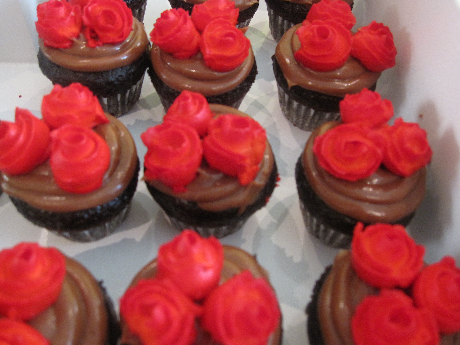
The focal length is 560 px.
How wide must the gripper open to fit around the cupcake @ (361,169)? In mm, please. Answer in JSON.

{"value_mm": 68}

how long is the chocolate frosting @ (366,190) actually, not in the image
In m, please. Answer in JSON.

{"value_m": 0.064}

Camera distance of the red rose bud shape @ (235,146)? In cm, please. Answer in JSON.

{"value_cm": 28.3}

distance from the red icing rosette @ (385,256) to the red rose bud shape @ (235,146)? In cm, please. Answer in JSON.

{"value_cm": 9.0}

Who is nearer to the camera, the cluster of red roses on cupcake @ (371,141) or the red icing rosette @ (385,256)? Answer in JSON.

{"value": "red icing rosette"}

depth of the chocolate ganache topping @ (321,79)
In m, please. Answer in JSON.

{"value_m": 0.353}

